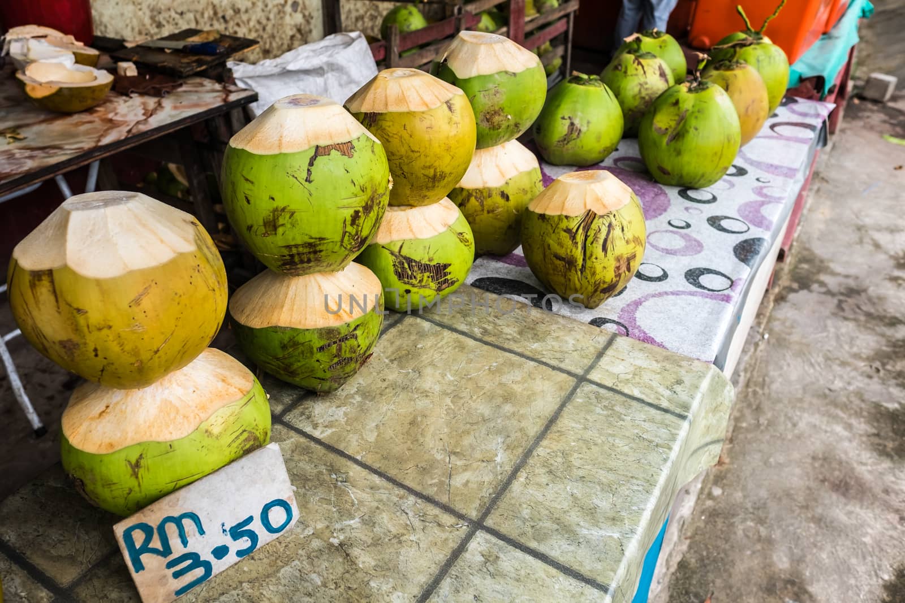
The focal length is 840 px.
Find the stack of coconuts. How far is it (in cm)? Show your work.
Location: (135, 345)
Edges: (86, 194), (181, 484)
Span in the image = sqrt((181 - 86)^2 + (484 - 194)^2) = 305 px
Actual span ≈ 25.3 cm
Distance = focal length * actual span / span in the image = 840 * 25.3 / 305 = 69.7 cm
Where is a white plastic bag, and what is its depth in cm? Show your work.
Location: (310, 69)
Edges: (239, 84), (373, 57)
Span in the image = sqrt((373 - 239)^2 + (84 - 57)^2) = 137 px
Actual span ≈ 28.3 cm
Distance = focal length * actual span / span in the image = 840 * 28.3 / 137 = 173.5 cm
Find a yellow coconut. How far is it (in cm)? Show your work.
Location: (117, 289)
Edges: (7, 276), (224, 301)
Span in the image = sqrt((224 - 7)^2 + (301 - 276)^2) = 218 px
Actual span ≈ 17.4 cm
Distance = focal length * actual span / span in the image = 840 * 17.4 / 218 = 67.0 cm
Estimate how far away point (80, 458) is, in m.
0.730
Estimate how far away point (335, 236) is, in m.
0.826
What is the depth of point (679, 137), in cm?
138.7
